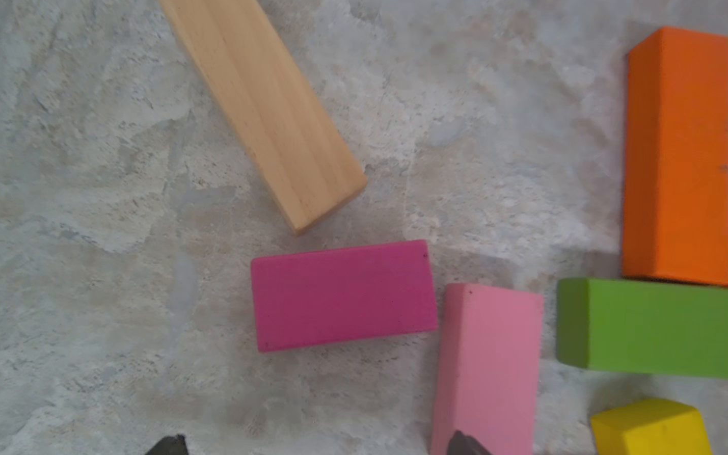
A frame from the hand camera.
1. Report the depth value at the spot at pixel <524, 366>. [mm]
Maybe 113 mm.
2. Find the distance between the magenta block at <344, 296> and the camera. [mm]
105 mm from the camera.
3. how far past the spot at pixel <124, 163> is the spot at pixel <643, 278>, depth-wise
[mm]
The gap is 26 mm.
4. Please estimate how far the magenta block at <344, 296> lies from the pink block at <486, 373>. [mm]
Approximately 50 mm.
5. Between the pink block at <486, 373> and the spot at pixel <614, 400>, which is further from where the shot was taken?
The spot at pixel <614, 400> is more distant.
6. If I'm looking through this camera, how far away is the spot at pixel <720, 157>? [mm]
Looks like 139 mm.
7. I need to know if the spot at pixel <77, 387> is closer than 40 mm to the camera.
No
